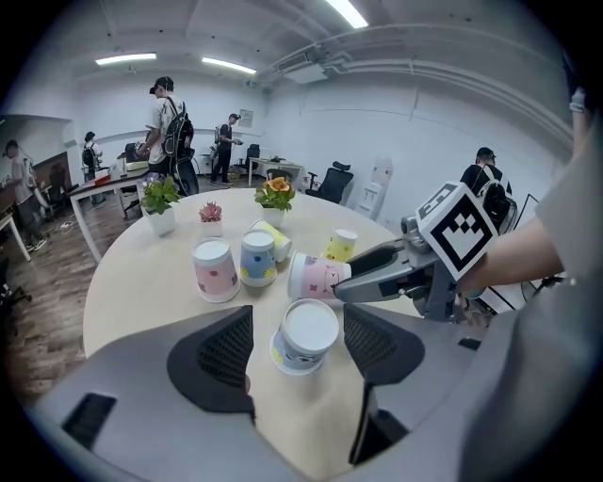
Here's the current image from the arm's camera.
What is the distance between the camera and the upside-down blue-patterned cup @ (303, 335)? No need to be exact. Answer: Approx. 4 inches.
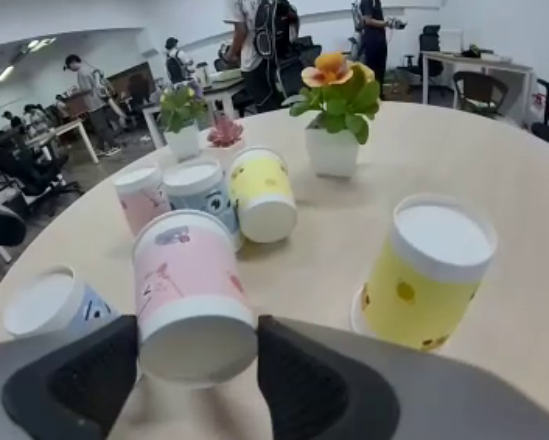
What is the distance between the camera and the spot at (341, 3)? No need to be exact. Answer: Approx. 127 inches.
